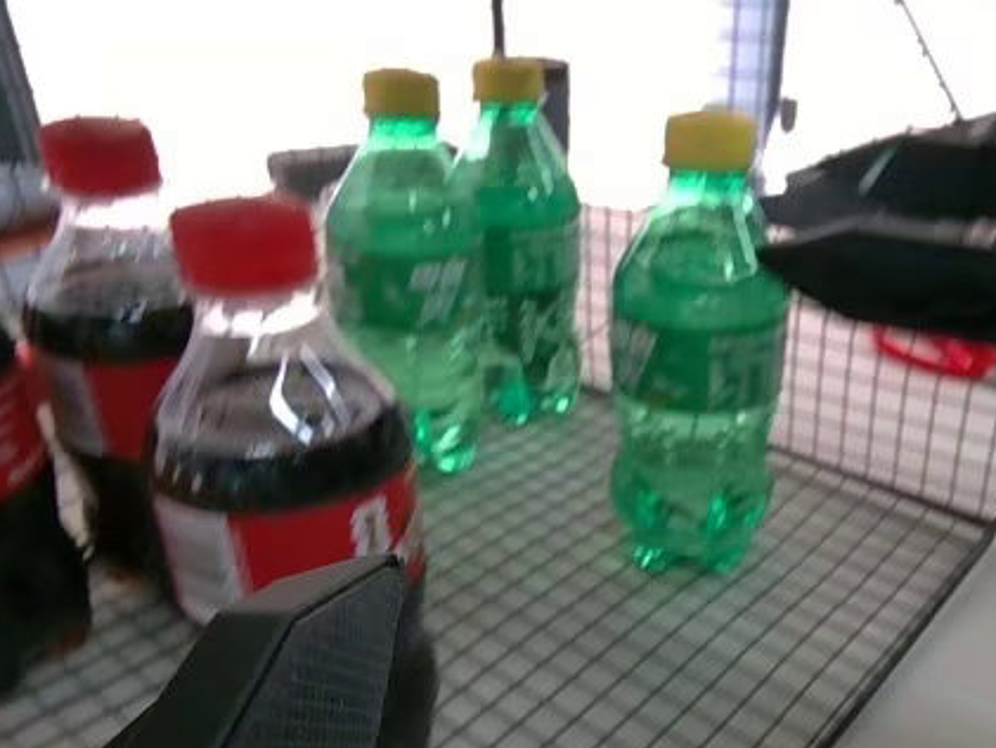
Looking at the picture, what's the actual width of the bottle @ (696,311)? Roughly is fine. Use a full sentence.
For the bottle @ (696,311), the width is 0.06 m.
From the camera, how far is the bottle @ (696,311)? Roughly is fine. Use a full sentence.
The bottle @ (696,311) is at a depth of 0.30 m.
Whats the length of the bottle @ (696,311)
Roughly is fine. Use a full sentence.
The true length of the bottle @ (696,311), not its pixel size, is 0.16 m.
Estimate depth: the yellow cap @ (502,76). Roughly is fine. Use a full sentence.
The z-distance from the camera to the yellow cap @ (502,76) is 0.38 m.
